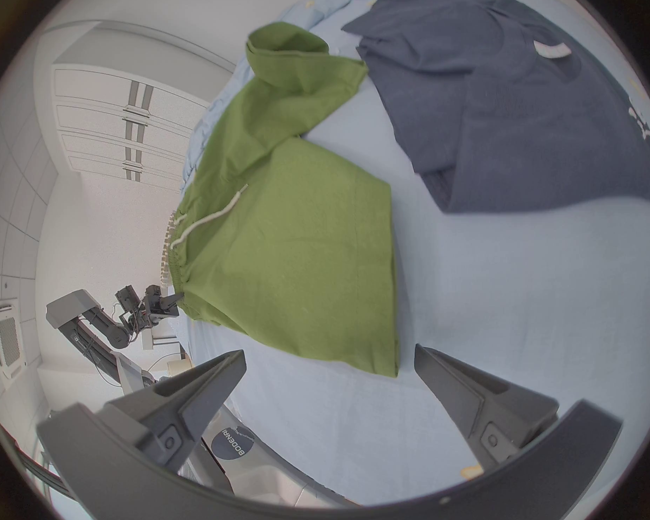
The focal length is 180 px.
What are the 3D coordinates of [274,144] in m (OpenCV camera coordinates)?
(-0.064, -0.146, 0.204)

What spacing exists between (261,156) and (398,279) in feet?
0.726

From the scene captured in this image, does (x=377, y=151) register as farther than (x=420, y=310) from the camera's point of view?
Yes

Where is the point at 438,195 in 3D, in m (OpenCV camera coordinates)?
(0.068, -0.039, 0.095)

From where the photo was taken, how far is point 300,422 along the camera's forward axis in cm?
14.7

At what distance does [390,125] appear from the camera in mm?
123

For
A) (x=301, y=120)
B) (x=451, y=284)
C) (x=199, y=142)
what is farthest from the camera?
(x=199, y=142)

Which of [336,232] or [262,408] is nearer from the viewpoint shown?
[336,232]

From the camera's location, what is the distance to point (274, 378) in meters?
0.178

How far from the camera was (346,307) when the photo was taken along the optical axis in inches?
4.65

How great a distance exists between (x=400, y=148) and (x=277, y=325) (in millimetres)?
177

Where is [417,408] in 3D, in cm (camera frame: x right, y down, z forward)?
(5.8, 9.3, 8.7)

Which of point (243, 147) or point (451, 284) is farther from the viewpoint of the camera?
point (243, 147)

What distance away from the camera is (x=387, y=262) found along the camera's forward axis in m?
0.109

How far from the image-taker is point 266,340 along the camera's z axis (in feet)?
0.513

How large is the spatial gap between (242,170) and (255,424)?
374mm

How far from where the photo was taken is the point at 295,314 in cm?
14.6

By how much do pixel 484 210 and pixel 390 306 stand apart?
7.6 centimetres

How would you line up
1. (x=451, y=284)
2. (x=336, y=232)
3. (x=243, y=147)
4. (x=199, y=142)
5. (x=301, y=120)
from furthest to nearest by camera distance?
(x=199, y=142)
(x=243, y=147)
(x=301, y=120)
(x=336, y=232)
(x=451, y=284)

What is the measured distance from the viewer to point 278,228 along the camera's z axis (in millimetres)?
169

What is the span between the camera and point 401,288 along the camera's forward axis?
4.26 inches

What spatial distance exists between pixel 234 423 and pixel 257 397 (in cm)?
15.8

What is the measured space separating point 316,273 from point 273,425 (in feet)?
0.671
